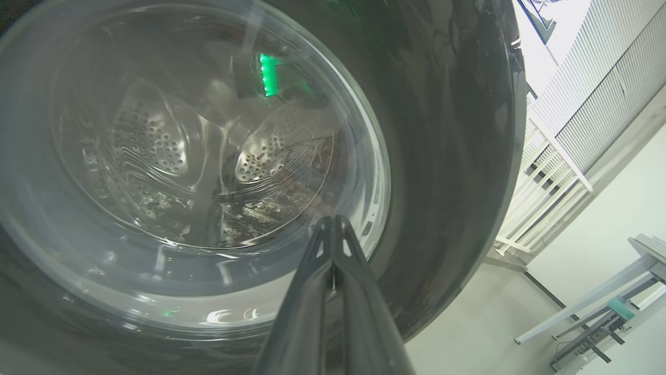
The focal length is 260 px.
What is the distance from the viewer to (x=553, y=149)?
1.60 meters

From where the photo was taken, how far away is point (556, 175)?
172.4 centimetres

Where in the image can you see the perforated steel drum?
(155, 151)
